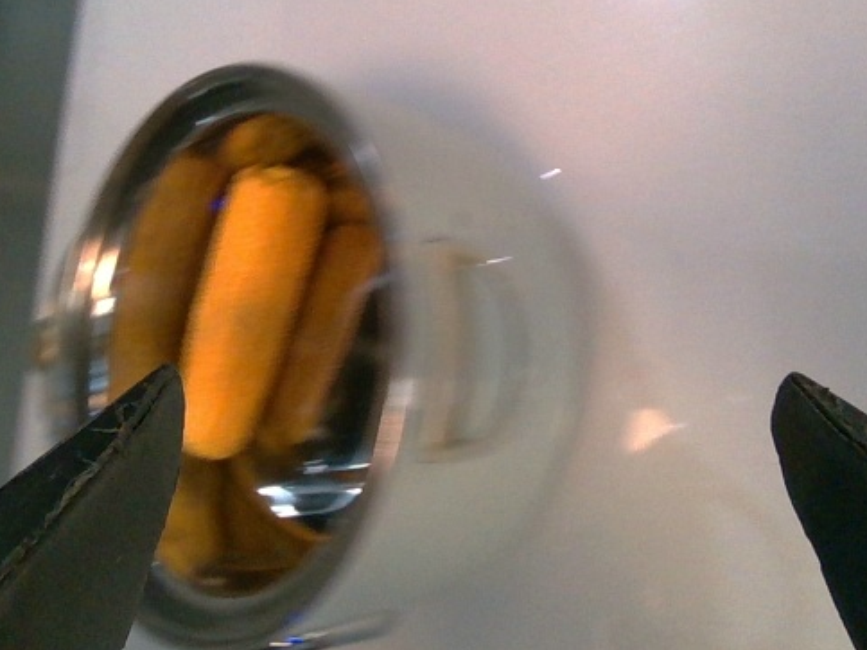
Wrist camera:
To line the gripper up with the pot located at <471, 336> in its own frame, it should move 1.0 cm right and 8.5 cm down.
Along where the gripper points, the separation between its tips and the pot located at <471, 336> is 12.2 cm.
